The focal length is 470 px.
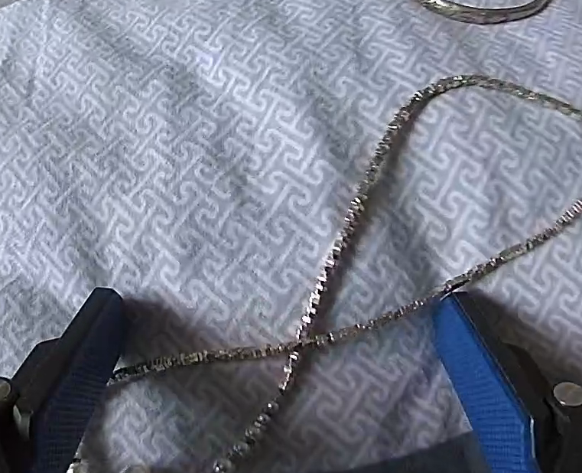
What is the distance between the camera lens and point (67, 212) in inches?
4.73

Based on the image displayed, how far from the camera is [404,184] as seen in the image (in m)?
0.116

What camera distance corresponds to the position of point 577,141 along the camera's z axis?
11.6cm

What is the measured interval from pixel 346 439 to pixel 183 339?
43 mm

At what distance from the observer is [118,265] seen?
0.114 meters

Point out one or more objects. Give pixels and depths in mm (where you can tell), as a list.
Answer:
- silver necklace (345, 239)
- bedspread (38, 108): 136 mm

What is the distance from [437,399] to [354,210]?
5.0cm

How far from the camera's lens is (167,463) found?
9.5 cm

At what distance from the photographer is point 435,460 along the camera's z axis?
0.093 meters

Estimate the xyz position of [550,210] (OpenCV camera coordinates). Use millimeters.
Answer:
(67, -5, 110)

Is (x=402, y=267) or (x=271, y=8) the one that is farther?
(x=271, y=8)

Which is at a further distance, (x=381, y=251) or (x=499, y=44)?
(x=499, y=44)

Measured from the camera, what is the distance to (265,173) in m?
0.120

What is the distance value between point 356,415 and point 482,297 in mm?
39

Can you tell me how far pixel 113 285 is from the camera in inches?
4.39

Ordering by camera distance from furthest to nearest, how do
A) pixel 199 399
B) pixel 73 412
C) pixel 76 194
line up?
pixel 76 194 > pixel 199 399 > pixel 73 412

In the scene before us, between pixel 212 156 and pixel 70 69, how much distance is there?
6.7cm

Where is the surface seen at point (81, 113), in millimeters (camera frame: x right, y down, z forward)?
(-66, -37, 134)
